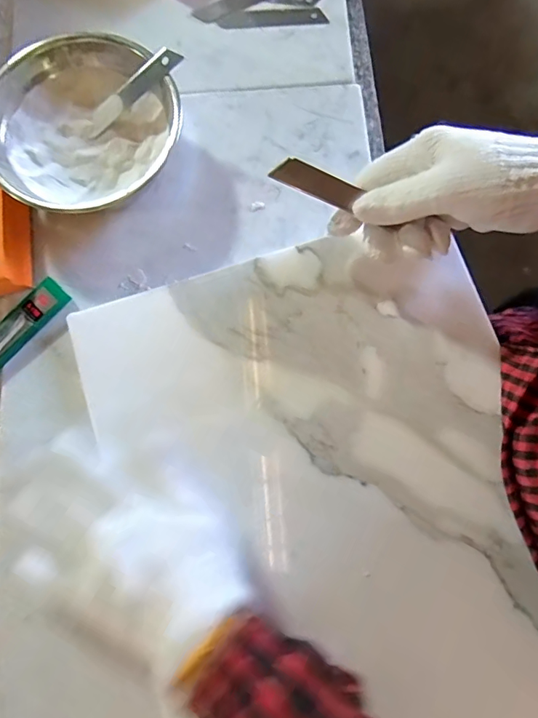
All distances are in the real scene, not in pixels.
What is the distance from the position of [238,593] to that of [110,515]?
95 millimetres

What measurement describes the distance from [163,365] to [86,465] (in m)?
0.085

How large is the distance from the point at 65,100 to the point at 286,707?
43.6 centimetres

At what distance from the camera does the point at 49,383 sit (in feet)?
1.179

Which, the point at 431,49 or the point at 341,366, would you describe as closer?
the point at 341,366

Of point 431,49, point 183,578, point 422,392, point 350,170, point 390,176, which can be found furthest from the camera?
point 431,49

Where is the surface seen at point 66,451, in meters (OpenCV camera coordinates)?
(-0.142, 0.064, 0.335)

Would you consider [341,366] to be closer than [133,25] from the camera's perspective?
Yes

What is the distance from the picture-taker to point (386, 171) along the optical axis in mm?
316

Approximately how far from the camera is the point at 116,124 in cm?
37.5

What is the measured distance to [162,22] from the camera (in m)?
0.421

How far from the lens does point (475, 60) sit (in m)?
1.341

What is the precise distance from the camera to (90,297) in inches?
14.61

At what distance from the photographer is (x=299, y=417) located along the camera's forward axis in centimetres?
34.6

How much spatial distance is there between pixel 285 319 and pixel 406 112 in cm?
131.7

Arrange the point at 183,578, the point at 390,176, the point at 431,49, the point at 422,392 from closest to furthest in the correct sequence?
the point at 183,578 → the point at 390,176 → the point at 422,392 → the point at 431,49

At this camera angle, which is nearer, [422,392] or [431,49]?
[422,392]

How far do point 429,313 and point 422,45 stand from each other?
1392mm

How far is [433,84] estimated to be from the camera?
137.8cm

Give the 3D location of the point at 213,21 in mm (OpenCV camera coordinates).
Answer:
(-51, -307, 418)

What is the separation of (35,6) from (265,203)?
0.959ft

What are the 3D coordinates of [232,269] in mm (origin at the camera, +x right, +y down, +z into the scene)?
(-29, -70, 366)

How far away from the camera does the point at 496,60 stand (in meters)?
1.322
